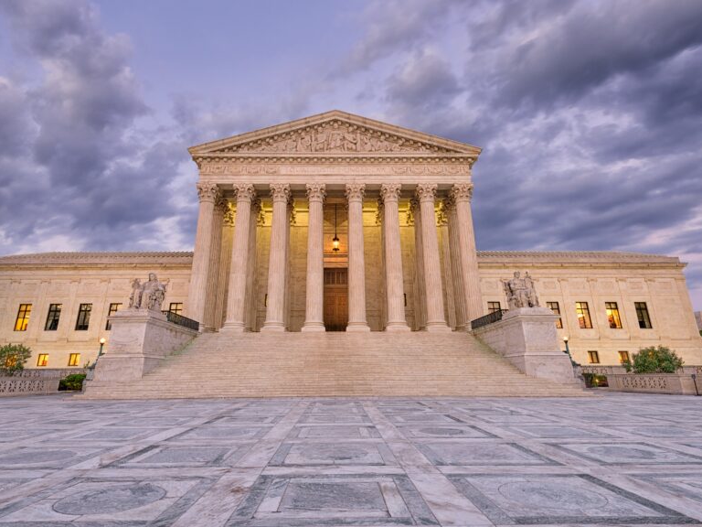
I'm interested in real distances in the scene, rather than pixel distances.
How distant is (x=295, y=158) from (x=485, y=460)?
83.5 feet

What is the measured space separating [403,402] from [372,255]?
2268 cm

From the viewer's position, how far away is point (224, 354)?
18.9 m

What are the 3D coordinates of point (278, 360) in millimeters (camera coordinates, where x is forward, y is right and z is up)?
(18245, -3446, -4514)

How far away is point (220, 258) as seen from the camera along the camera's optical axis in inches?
1146

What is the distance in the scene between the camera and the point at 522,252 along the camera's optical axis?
1491 inches

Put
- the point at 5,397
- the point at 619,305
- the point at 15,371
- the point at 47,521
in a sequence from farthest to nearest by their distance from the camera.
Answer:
the point at 619,305 → the point at 15,371 → the point at 5,397 → the point at 47,521

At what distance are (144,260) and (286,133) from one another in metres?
18.5

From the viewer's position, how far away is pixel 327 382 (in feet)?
49.9

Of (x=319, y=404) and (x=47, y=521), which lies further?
(x=319, y=404)

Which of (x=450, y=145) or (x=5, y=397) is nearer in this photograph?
(x=5, y=397)

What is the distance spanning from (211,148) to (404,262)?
17.6 m

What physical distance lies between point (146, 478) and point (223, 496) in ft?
3.28

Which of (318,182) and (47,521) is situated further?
(318,182)

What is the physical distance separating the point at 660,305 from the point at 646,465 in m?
40.1

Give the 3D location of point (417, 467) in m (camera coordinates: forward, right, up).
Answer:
(3.91, 0.65, -2.02)

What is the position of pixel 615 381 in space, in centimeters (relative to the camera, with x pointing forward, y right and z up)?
(1968, 1287, -572)

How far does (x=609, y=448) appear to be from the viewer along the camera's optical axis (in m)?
4.96

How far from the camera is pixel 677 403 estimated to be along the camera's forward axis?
12.1 metres

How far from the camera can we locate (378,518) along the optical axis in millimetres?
2592

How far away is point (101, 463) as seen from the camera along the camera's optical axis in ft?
13.3

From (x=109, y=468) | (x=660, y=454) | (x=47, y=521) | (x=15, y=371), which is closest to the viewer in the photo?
(x=47, y=521)

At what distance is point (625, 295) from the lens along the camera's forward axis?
36210 millimetres
